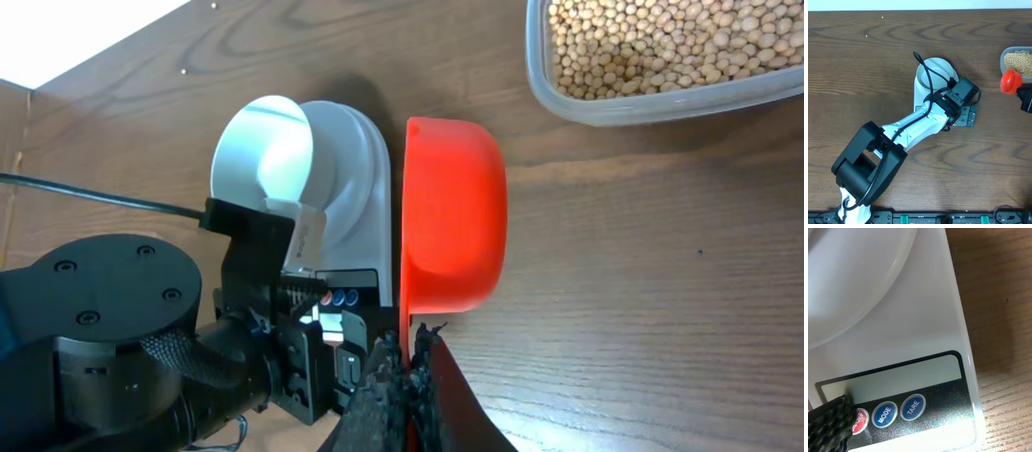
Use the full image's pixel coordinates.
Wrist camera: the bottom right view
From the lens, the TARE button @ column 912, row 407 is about 9.9 centimetres away.
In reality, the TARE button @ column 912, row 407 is 1.5 centimetres wide.
